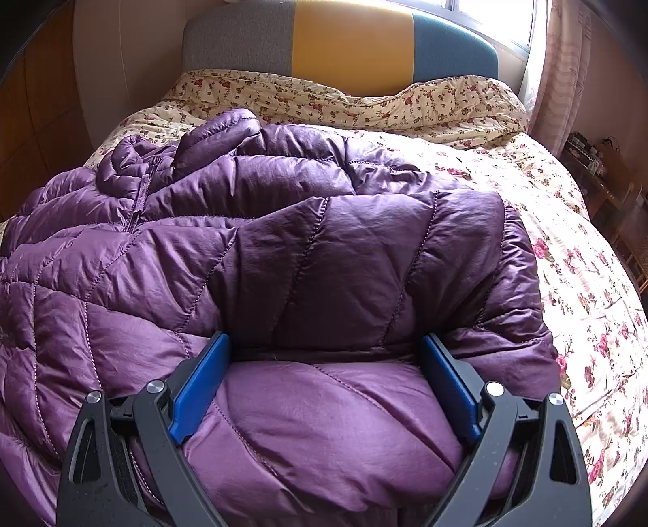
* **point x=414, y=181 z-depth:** 0.158 metres.
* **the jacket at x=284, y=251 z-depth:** 0.104 metres.
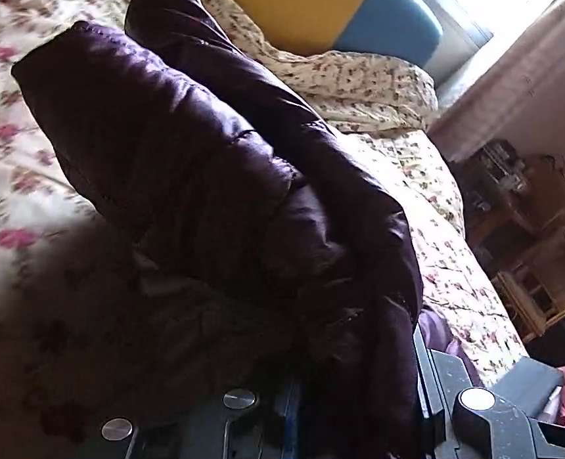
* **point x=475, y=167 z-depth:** 1.804 metres.
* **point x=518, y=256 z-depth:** 1.773 metres.
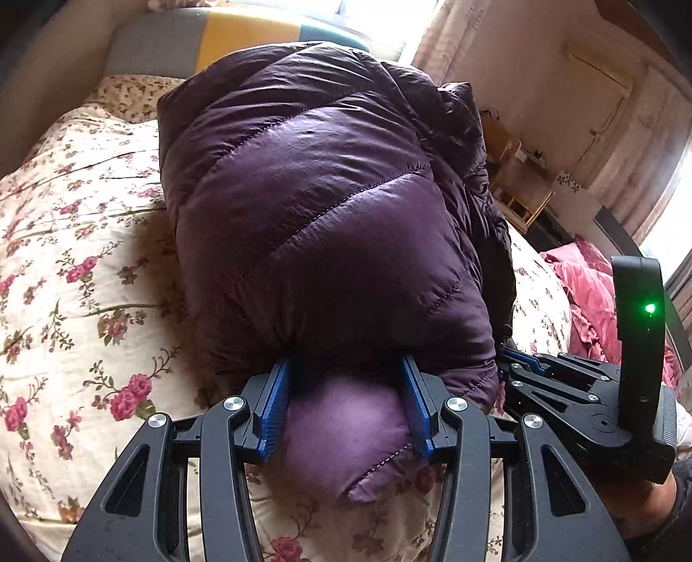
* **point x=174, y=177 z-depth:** 0.102 metres.
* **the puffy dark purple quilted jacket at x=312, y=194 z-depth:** 0.088 metres.
